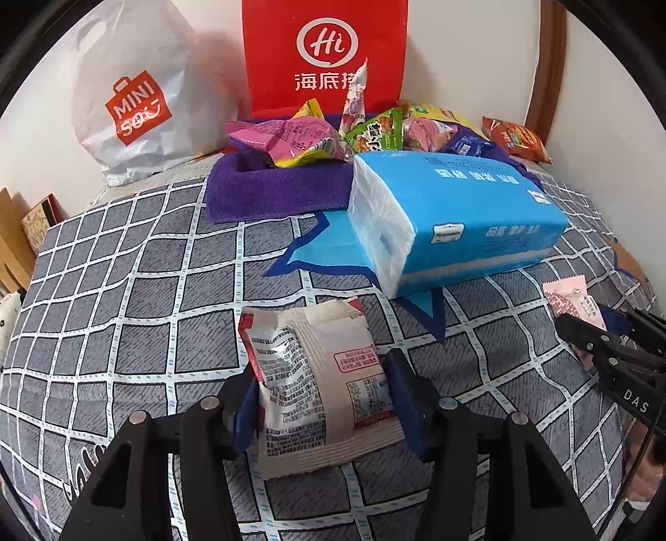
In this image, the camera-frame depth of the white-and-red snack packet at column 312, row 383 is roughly 4 in.
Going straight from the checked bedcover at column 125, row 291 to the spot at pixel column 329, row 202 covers 7 in.
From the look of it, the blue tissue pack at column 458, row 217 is 4 in from the camera.
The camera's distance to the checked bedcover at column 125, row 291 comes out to 6 in.
